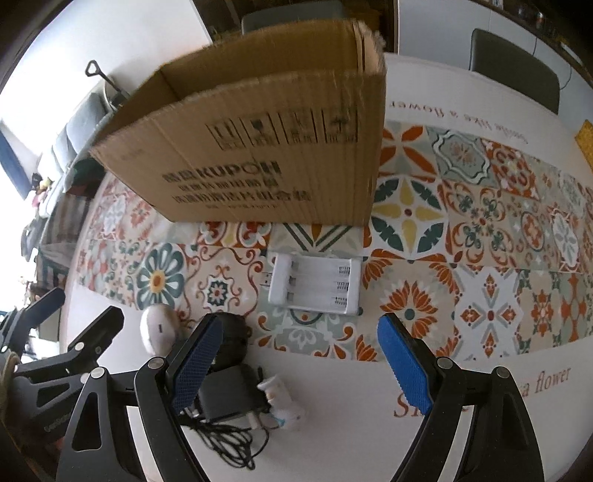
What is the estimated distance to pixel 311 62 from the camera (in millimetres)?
167

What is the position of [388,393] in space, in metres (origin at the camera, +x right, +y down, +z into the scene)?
(0.075, 0.116, 0.157)

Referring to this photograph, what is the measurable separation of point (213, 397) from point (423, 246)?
0.229 m

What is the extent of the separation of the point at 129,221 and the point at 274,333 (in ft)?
0.956

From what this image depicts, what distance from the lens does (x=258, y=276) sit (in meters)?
0.214

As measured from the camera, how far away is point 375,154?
0.120 metres

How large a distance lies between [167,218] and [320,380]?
24.4cm

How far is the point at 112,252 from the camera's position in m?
0.275

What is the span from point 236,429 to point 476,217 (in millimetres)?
307

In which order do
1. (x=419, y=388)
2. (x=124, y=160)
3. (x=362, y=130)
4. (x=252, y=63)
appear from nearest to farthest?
(x=419, y=388) → (x=362, y=130) → (x=124, y=160) → (x=252, y=63)

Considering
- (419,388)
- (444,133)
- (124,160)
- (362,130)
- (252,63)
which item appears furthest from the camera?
(444,133)

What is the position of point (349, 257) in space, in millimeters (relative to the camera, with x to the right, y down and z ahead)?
(45, 2, 204)

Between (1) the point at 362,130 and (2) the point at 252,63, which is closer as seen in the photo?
(1) the point at 362,130

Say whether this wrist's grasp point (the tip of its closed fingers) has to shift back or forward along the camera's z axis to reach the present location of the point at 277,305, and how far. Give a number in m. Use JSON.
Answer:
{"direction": "forward", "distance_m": 0.060}

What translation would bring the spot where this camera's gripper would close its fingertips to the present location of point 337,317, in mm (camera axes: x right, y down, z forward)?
(31, 16, 59)

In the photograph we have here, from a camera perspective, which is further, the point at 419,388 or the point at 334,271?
the point at 334,271

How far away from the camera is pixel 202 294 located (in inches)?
8.63

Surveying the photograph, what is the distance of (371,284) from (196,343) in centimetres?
15.1

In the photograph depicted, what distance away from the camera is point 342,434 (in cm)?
15.1

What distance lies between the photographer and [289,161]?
13.5 centimetres

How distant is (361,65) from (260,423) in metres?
0.321

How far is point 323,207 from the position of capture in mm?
183

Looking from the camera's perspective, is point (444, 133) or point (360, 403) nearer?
point (360, 403)

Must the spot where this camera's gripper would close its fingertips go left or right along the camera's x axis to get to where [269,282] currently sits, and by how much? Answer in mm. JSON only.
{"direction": "left", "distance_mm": 29}

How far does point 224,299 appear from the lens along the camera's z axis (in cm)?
21.3

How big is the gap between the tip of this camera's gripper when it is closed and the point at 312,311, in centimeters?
6.0

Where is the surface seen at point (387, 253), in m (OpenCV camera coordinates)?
(0.080, -0.002, 0.198)
